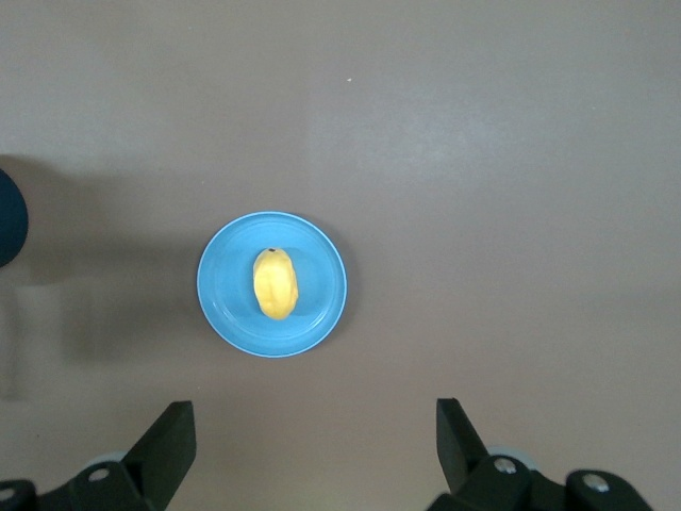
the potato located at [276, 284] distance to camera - 20 inches
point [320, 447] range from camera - 24 inches
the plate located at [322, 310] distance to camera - 22 inches
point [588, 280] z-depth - 22 inches
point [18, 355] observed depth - 23 inches
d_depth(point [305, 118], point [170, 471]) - 16 inches
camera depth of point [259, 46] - 20 inches
